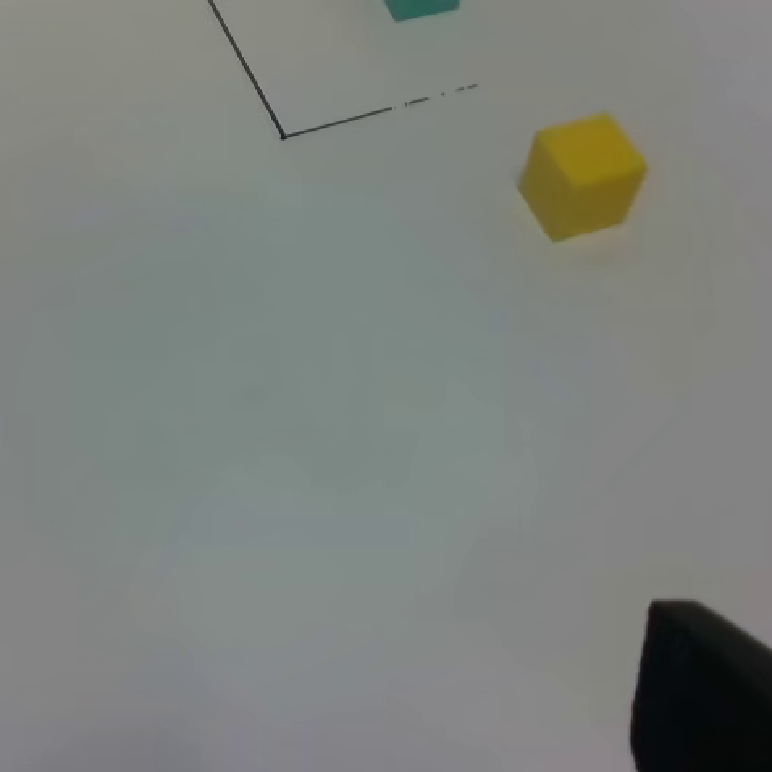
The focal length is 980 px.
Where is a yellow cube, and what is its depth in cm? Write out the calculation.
Location: (583, 170)
Endpoints: (521, 192), (643, 160)
Apparent size = √((643 - 521)² + (192 - 160)²) = 126 px
True size ≈ 6.0 cm
Distance = focal length × true size / apparent size = 980 × 6.0 / 126 = 46.7 cm
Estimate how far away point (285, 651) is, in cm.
38.1
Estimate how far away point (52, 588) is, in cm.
38.9
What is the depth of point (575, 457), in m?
0.43
